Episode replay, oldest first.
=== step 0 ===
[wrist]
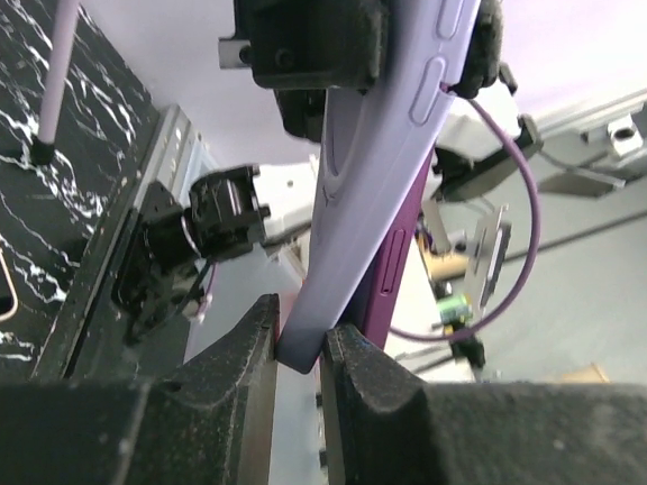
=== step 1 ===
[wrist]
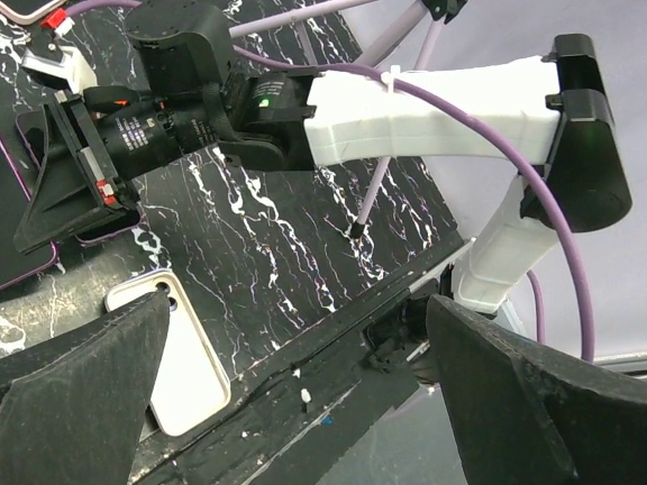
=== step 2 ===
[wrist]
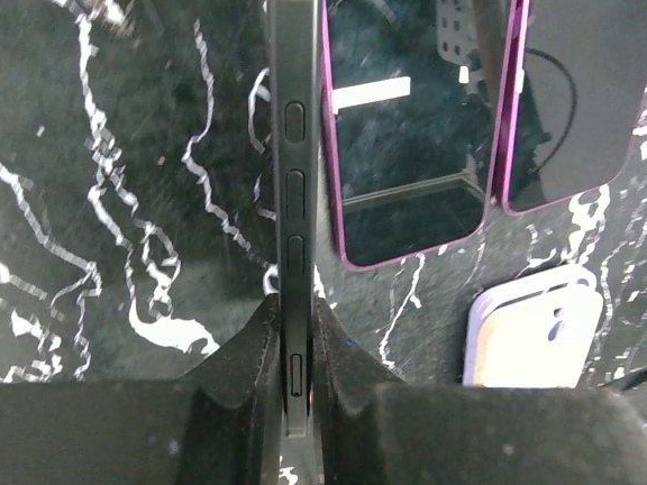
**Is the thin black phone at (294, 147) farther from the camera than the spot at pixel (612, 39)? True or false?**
False.

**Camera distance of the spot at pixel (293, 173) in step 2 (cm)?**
That's 8 cm.

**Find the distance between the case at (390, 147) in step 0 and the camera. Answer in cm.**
It's 8 cm away.

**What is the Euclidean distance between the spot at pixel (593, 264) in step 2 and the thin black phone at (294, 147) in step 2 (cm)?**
I'd say 25 cm.

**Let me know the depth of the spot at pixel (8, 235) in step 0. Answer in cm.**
That's 33 cm.

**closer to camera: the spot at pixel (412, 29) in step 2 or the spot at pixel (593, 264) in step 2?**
It's the spot at pixel (412, 29) in step 2.

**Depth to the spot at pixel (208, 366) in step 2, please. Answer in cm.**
8 cm.

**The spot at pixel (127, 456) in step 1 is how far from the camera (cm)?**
Close to 11 cm.

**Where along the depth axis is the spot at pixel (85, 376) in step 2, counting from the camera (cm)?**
The depth is 18 cm.

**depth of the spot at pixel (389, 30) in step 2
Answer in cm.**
It's roughly 14 cm from the lens.

